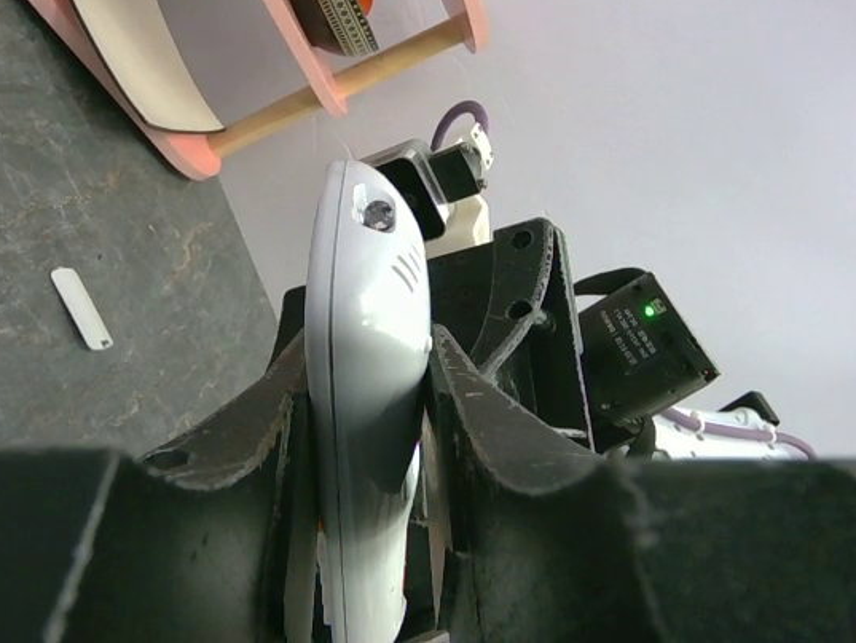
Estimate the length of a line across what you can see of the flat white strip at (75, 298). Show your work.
Actual size ≈ 6.3 cm
Edges: (59, 267), (103, 350)
Size in pixels = √((103 − 59)² + (350 − 267)²) = 94 px
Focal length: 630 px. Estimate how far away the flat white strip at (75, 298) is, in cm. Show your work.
Distance from the camera = focal length × actual size ÷ size in pixels = 630 × 6.3 ÷ 94 = 42.2 cm
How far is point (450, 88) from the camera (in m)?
0.80
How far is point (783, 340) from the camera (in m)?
0.77
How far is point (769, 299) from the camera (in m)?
0.77
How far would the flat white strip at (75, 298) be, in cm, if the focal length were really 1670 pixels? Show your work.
Distance from the camera = focal length × actual size ÷ size in pixels = 1670 × 6.3 ÷ 94 = 111.9 cm
